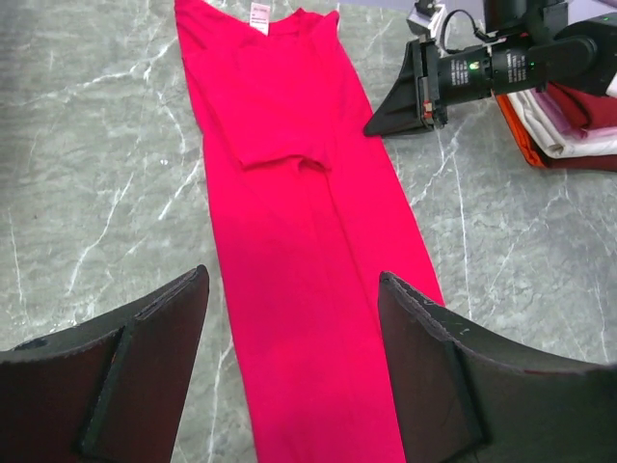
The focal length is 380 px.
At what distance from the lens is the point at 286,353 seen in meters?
0.363

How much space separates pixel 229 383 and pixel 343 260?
17.2 cm

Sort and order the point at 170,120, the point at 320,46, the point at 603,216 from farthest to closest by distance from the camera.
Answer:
1. the point at 603,216
2. the point at 320,46
3. the point at 170,120

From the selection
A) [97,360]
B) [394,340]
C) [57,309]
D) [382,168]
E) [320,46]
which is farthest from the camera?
[320,46]

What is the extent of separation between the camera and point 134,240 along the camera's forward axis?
359 millimetres

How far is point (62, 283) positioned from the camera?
1.070 feet

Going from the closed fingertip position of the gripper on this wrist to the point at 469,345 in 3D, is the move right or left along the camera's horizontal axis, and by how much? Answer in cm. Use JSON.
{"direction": "right", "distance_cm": 3.9}

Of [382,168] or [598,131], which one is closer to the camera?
[382,168]

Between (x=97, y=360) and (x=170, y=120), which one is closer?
(x=97, y=360)

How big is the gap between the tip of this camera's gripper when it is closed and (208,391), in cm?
23.3

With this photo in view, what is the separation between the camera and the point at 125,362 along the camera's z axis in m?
0.083

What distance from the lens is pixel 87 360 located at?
0.227 ft

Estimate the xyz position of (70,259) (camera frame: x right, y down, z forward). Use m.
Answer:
(-0.212, 0.023, 0.335)

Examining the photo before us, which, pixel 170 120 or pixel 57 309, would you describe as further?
pixel 170 120

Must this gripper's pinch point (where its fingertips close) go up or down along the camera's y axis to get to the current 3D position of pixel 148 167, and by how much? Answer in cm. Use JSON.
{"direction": "up", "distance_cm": 8.7}

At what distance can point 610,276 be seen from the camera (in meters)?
0.561

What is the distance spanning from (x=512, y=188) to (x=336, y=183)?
0.294 m

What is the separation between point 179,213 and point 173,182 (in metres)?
0.036

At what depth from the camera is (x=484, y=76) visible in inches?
16.32

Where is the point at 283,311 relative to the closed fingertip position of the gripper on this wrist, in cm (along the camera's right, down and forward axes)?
(-1.7, 5.9, 22.8)

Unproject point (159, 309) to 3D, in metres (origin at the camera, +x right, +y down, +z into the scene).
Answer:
(-0.040, 0.020, 0.102)

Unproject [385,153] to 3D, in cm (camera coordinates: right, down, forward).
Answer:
(10.2, -10.5, 49.4)

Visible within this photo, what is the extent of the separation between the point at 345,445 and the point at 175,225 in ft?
0.873

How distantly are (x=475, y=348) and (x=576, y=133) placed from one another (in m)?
0.609

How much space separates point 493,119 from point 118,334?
2.186 feet

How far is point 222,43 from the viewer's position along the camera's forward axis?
470 mm

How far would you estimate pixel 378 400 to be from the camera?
37.4 centimetres
